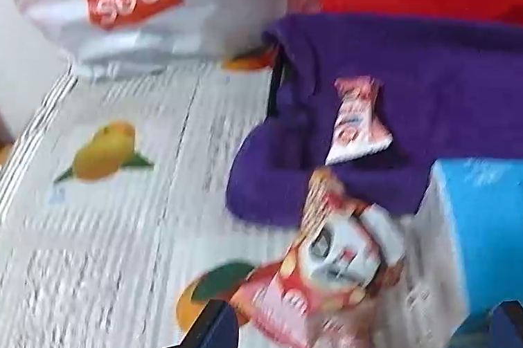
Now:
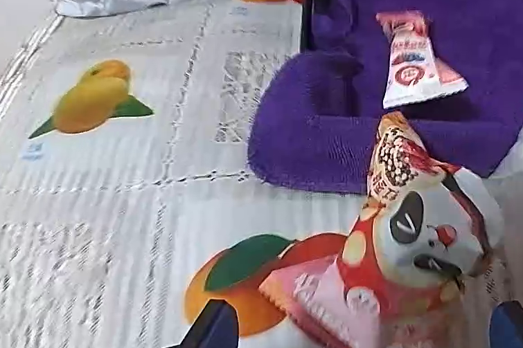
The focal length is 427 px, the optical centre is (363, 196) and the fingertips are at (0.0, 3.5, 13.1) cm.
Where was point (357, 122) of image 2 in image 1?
[302, 176]
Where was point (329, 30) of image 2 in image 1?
[291, 98]
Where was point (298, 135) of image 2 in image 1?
[262, 185]
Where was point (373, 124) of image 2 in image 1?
[309, 178]
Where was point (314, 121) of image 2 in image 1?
[274, 174]
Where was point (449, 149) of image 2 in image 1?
[374, 193]
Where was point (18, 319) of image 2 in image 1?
[46, 323]
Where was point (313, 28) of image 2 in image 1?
[278, 97]
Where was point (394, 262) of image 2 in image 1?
[311, 274]
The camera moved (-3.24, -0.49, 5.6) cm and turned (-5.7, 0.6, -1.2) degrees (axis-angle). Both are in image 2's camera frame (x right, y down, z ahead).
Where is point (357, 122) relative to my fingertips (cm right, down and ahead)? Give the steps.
In image 1: (302, 176)
Lens distortion: small
Without the rotation = (302, 176) rotated by (5.7, -0.6, 1.2) degrees = (298, 132)
Parallax in x = 298 - 357 = -59 px
Pixels from centre = 298 - 363 = -65 px
Depth = (focal length · move right - pixels from centre · move ahead) / parallax = (427 · (-3.24) - (-65) · 5.6) / (-59) = (-1383.48 - (-364)) / (-59) = -1019.48 / (-59) = 17.3 cm
Right of the camera = (x - centre x) · depth / focal length = (357 - 363) · 17.3 / 427 = -0.2 cm
Down from the camera = (y - centre y) · depth / focal length = (122 - 196) · 17.3 / 427 = -3.0 cm
From the fingertips = (right, down, depth) - fingertips = (-0.2, -3.0, 17.3) - (0.0, 3.5, 13.1) = (-0.2, -6.5, 4.2) cm
Between the fingers? no
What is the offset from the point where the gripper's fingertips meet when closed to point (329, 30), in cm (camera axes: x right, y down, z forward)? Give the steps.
In image 1: (291, 98)
Lens distortion: small
Without the rotation = (291, 98) rotated by (5.7, -0.6, 1.2) degrees = (287, 50)
Parallax in x = 287 - 329 = -42 px
Pixels from centre = 287 - 363 = -76 px
Depth = (focal length · move right - pixels from centre · move ahead) / parallax = (427 · (-3.24) - (-76) · 5.6) / (-42) = (-1383.48 - (-425.6)) / (-42) = -957.88 / (-42) = 22.8 cm
Right of the camera ≈ -1.9 cm
Down from the camera ≈ -9.4 cm
From the fingertips = (right, down, depth) - fingertips = (-1.9, -9.4, 22.8) - (0.0, 3.5, 13.1) = (-1.9, -12.9, 9.7) cm
Between the fingers? no
